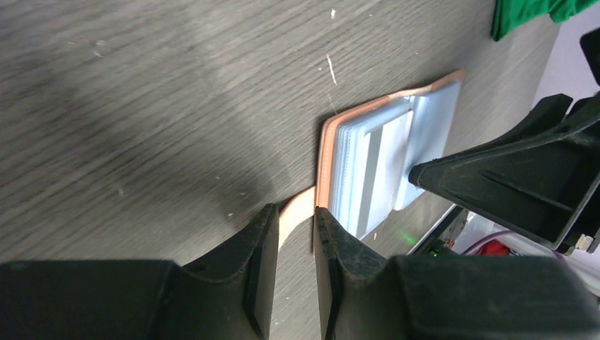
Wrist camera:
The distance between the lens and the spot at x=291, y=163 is 15.8 cm.
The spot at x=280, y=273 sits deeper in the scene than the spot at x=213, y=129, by 7.7 cm.
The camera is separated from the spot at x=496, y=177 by 18.3 cm.
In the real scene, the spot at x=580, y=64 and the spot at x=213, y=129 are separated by 49.6 cm, point to point.
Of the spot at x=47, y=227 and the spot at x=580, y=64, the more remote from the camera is the spot at x=580, y=64.
